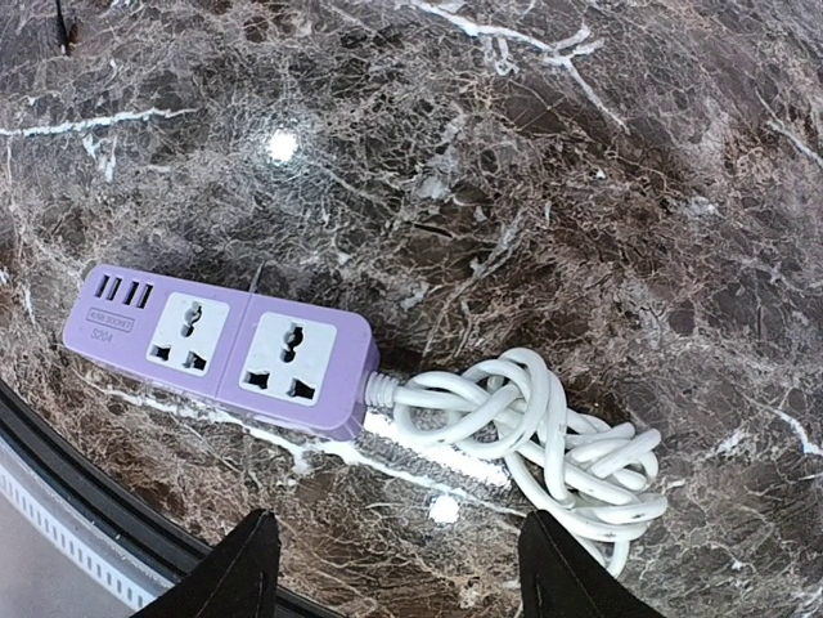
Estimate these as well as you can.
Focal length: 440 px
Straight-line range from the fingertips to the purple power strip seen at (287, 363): 3.7 in.
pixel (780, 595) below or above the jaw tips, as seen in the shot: Below.
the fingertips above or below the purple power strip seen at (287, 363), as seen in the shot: Below.
